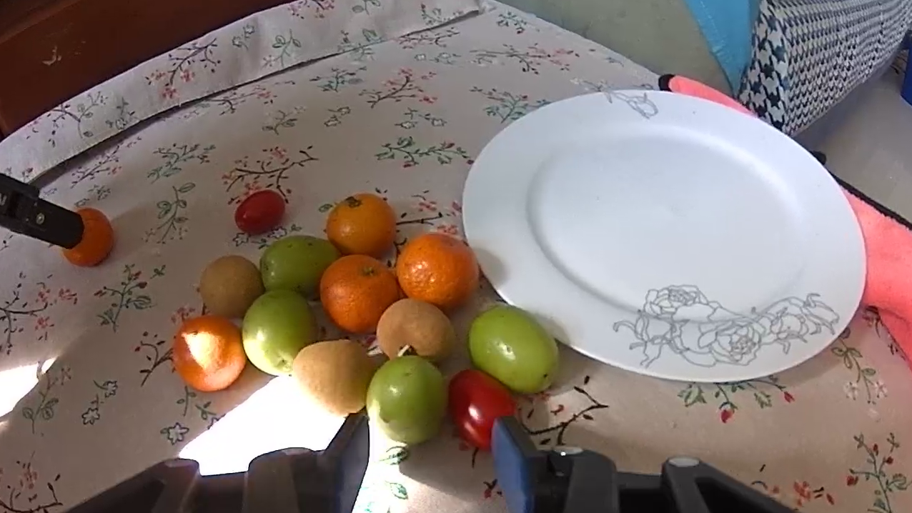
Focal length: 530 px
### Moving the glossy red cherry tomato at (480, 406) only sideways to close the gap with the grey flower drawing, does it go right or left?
right

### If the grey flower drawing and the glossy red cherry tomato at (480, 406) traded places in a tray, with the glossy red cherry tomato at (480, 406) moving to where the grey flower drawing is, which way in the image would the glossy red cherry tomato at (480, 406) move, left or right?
right

